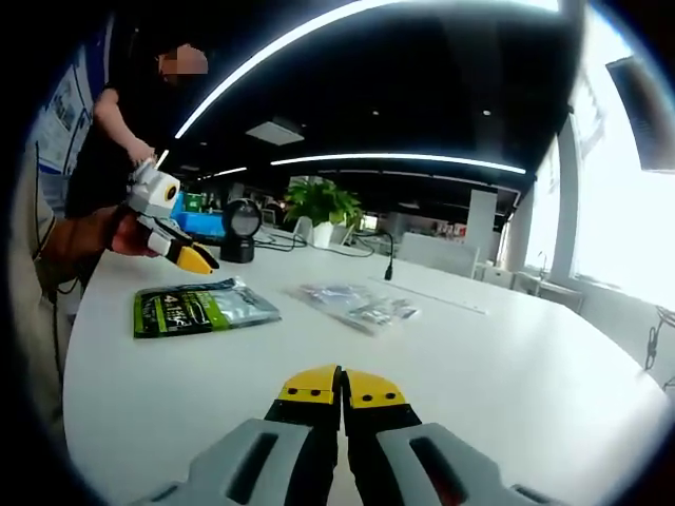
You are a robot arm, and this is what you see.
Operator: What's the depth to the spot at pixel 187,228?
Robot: approx. 597 mm
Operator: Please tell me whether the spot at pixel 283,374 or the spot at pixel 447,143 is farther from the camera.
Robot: the spot at pixel 447,143
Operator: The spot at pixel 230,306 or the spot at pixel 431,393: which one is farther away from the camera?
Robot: the spot at pixel 230,306
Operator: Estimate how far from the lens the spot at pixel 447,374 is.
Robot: approx. 171 mm
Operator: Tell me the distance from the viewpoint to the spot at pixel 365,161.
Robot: approx. 4603 mm
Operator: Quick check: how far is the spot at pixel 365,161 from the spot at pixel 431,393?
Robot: approx. 5012 mm
